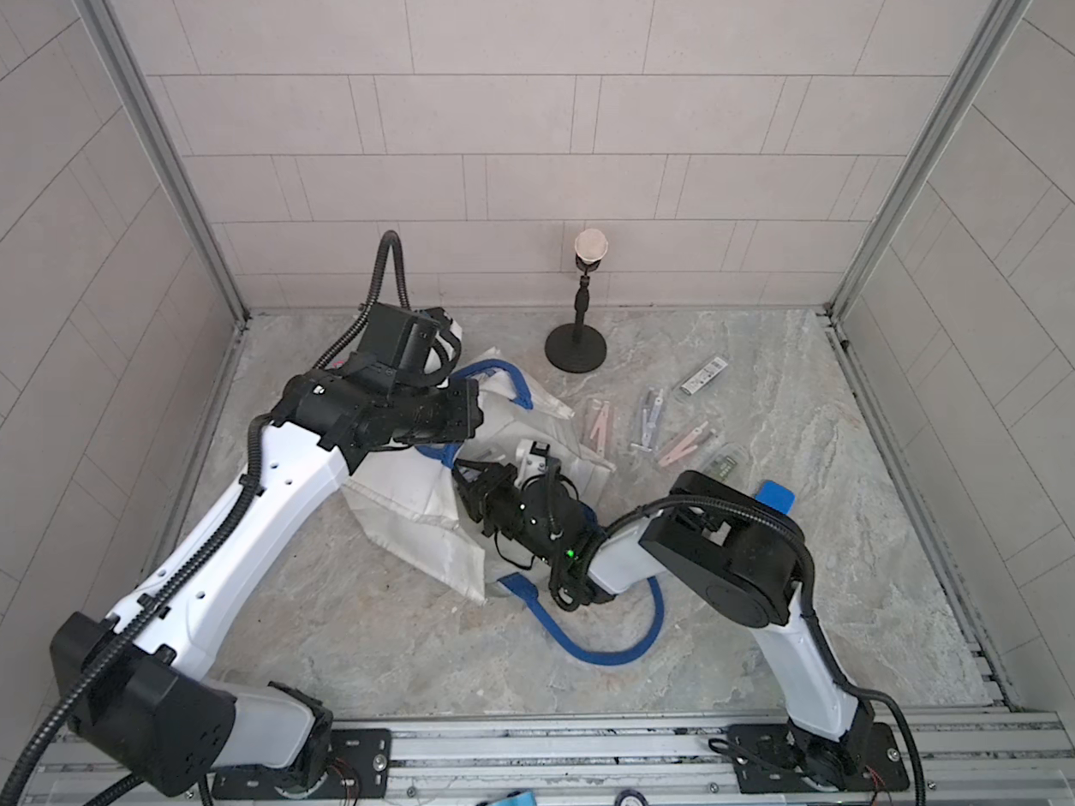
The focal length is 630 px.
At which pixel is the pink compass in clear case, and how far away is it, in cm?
(680, 450), 101.6 cm
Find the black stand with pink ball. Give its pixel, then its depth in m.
(578, 346), 1.152 m
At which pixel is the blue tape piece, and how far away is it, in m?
(522, 801), 0.700 m
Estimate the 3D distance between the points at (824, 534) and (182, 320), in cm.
108.1
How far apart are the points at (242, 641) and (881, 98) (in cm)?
119.0
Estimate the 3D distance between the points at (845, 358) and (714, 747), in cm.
75.7
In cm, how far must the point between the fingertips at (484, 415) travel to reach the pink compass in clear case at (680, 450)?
40.5
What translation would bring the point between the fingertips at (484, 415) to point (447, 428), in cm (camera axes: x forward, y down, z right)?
-9.5, 0.5, -3.4
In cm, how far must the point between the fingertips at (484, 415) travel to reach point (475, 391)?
10.1
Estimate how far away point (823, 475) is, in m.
1.00
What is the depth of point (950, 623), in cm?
85.0
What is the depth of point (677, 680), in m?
0.81
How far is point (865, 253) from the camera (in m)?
1.15
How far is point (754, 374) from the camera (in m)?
1.13
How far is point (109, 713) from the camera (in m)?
0.42
